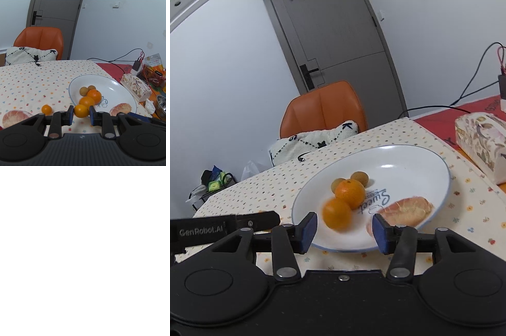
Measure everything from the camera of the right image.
In this image, the depth of the tissue box at (493, 147) is roughly 0.6 feet.
The distance between the lens and point (232, 171) is 6.1 feet.
Of point (480, 196) and point (244, 149), the one in front from the camera's view is point (480, 196).
Looking at point (364, 307) and point (336, 8), what sits nearer the lens is point (364, 307).
The distance between the lens and point (274, 25) is 4.3 feet.
The camera is separated from point (197, 118) by 5.2 feet.
